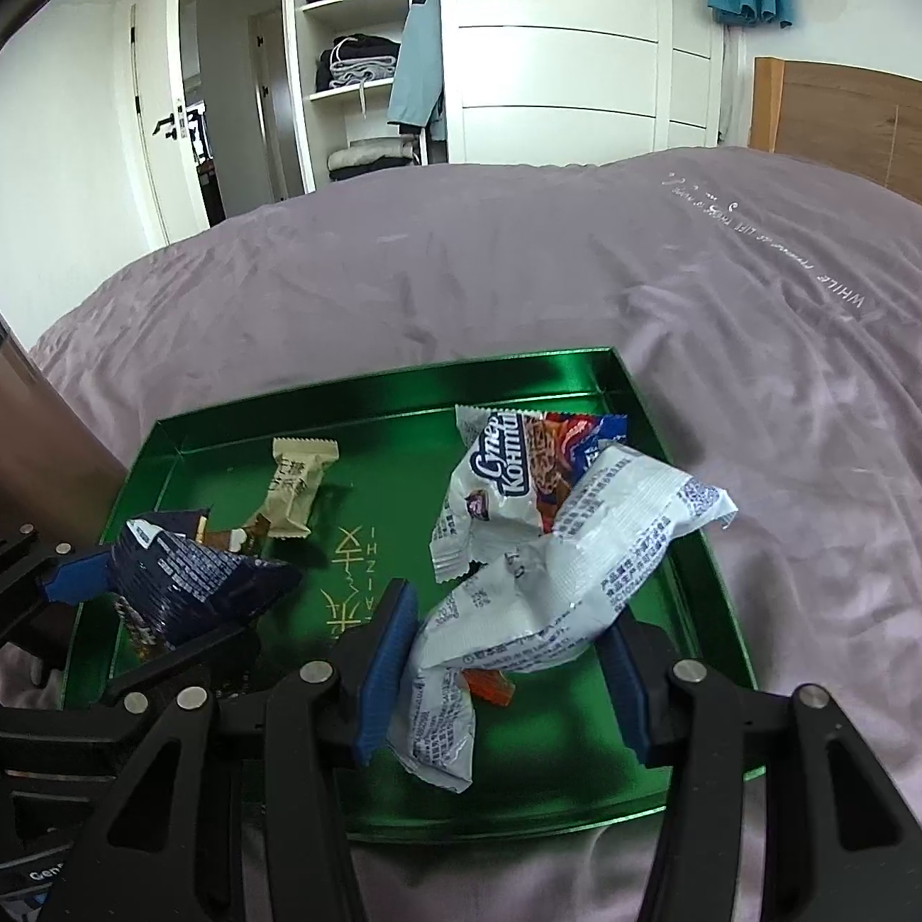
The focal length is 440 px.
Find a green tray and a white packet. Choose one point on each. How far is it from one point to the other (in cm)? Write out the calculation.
Green tray: pixel (555, 767), depth ≈ 12.7 cm
White packet: pixel (535, 606), depth ≈ 9.1 cm
Offset across the image ≈ 7.4 cm
Depth offset = 12.7 - 9.1 = 3.6 cm
Distance = √(offset across the image² + depth offset²) = √(7.4² + 3.6²) = 8.2 cm
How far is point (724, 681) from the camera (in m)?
0.07
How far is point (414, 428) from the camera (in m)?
0.24
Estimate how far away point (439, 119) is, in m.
0.99
